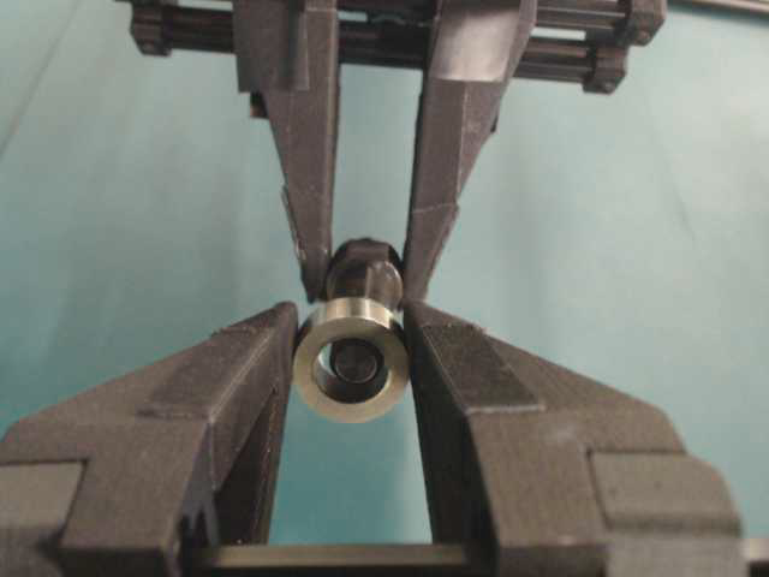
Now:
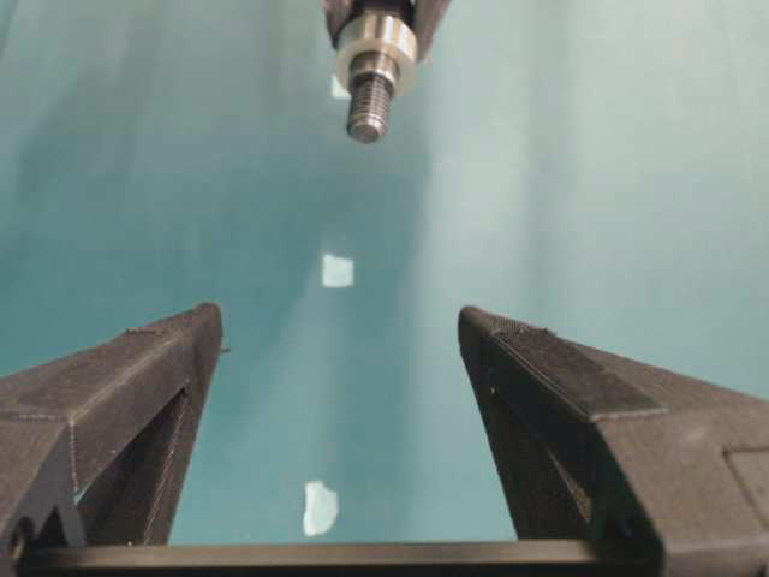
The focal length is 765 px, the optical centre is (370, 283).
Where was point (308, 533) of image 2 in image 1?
out of view
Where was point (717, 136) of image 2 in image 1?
[754, 374]
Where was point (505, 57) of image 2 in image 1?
[500, 289]
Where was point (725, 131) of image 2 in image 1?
[761, 368]
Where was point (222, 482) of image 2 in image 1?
out of view
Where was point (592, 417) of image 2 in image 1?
on the gripper
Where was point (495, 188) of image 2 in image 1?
hidden
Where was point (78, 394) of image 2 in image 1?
on the gripper
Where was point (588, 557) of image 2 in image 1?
on the gripper
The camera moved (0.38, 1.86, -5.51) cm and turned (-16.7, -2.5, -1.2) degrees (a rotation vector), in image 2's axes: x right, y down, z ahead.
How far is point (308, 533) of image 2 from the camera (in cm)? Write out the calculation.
Same point in image 1: out of view, so can't triangulate
Depth: about 24.4 cm
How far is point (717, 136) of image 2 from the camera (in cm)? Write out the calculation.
Same point in image 1: (754, 374)
Lens distortion: small
Corrected for the turn = (754, 374) rotated by (16.7, 2.5, 1.2) degrees = (800, 157)
Parallax in x = 800 - 717 = 83 px
Pixels from centre = 800 - 370 = 430 px
Depth = (focal length * move right - pixels from centre * move ahead) / parallax = (765 * 0.38 - 430 * (-5.51)) / 83 = (290.7 - (-2369.3)) / 83 = 2660 / 83 = 32.0 cm
